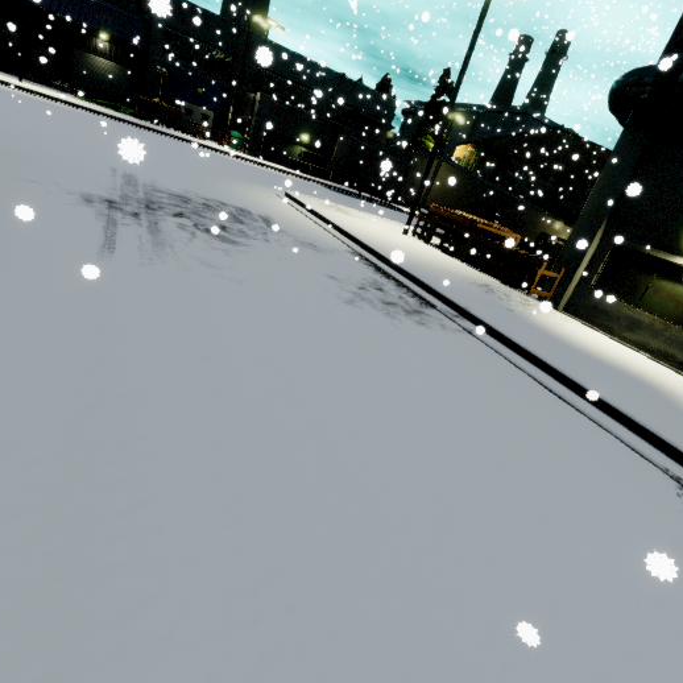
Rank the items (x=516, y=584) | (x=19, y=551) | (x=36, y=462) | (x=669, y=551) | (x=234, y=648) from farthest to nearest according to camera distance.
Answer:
1. (x=669, y=551)
2. (x=516, y=584)
3. (x=36, y=462)
4. (x=19, y=551)
5. (x=234, y=648)

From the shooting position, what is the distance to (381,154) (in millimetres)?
34720

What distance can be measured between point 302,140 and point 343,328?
37.5 m

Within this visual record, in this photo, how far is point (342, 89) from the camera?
4600 centimetres

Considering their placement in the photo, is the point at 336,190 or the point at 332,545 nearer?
the point at 332,545

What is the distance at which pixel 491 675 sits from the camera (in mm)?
2232

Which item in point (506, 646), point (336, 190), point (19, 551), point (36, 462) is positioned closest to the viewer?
point (19, 551)

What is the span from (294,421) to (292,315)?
274 centimetres

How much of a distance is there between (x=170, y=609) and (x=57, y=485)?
1079 millimetres

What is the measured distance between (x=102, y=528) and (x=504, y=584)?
2.61 m

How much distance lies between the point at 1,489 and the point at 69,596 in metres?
0.83

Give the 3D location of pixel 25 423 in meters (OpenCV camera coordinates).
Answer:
(-2.14, 0.56, 2.95)

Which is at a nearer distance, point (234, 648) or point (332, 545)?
point (234, 648)

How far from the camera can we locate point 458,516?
337 cm

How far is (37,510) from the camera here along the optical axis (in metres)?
2.40

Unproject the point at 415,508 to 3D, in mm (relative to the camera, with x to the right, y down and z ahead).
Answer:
(598, 1328, 3290)

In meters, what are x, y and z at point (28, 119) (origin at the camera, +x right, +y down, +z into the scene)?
(-11.89, -8.45, 16.92)

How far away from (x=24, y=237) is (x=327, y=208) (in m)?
14.1

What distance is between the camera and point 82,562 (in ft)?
7.24

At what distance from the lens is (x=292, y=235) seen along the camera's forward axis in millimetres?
12159

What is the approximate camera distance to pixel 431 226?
18.4 metres

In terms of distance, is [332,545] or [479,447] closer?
[332,545]

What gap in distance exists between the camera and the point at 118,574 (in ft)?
7.22
